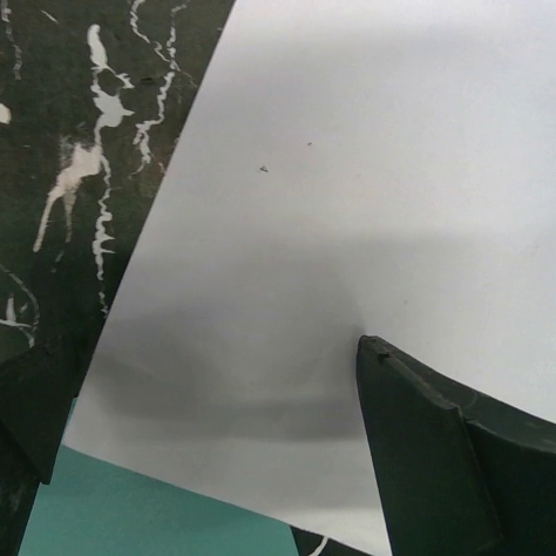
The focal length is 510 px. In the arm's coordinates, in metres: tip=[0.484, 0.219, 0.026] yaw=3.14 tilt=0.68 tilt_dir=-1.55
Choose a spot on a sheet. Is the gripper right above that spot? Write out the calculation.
Sheet: pixel (448, 188)
Where the gripper would land: (214, 339)
Offset right in the image ≈ 0.069 m
Offset up in the image ≈ 0.046 m
Image right, in the arm's axes = (cos(yaw), sin(yaw)) = (cos(3.14), sin(3.14)) = (-1.000, 0.002)
Image up, in the arm's axes = (-sin(yaw), cos(yaw)) = (-0.002, -1.000)
Move = offset right × image right + offset up × image up = 0.069 × (-1.000, 0.002) + 0.046 × (-0.002, -1.000) = (-0.069, -0.046) m
New position = tip + move = (0.484, 0.219) + (-0.069, -0.046) = (0.415, 0.173) m
Length of the move = √((-0.069)² + (-0.046)²) = 0.083 m
Lined up (within 0.02 m)? 0.083 ≥ 0.02, so no
